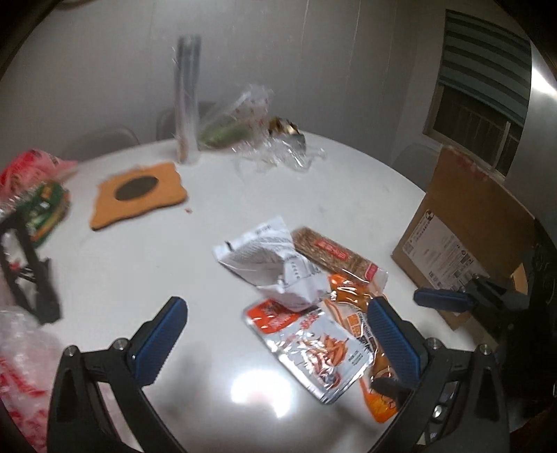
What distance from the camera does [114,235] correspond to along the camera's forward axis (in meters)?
0.24

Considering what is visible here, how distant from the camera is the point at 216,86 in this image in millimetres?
807

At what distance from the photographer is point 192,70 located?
0.30 m

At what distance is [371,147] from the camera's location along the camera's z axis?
61.86 inches

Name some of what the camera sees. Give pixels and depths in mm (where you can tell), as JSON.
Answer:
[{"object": "crumpled white pouch", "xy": [268, 258], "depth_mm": 183}, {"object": "blurry clear bag", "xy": [240, 125]}, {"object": "orange mat", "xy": [139, 192], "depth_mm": 318}, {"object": "silver-red pack", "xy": [310, 345], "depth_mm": 171}, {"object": "brown bar", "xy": [331, 254], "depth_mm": 250}, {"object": "cardboard box", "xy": [463, 227]}]

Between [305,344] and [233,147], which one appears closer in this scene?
[305,344]

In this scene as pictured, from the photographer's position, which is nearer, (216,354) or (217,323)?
(216,354)

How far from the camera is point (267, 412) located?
128 millimetres

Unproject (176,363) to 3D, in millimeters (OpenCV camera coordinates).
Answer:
(-89, 112, 148)

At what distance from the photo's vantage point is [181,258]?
236 millimetres

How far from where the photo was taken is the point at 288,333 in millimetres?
180

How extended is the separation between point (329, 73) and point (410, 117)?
0.96m

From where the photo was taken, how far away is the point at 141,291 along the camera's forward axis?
0.19 meters

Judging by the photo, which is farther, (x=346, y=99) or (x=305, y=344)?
(x=346, y=99)

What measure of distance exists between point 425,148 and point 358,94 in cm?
65.3

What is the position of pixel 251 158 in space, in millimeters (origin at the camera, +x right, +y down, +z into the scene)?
(-59, -180, 469)

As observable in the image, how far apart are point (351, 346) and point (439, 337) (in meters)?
0.13

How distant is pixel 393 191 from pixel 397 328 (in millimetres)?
461
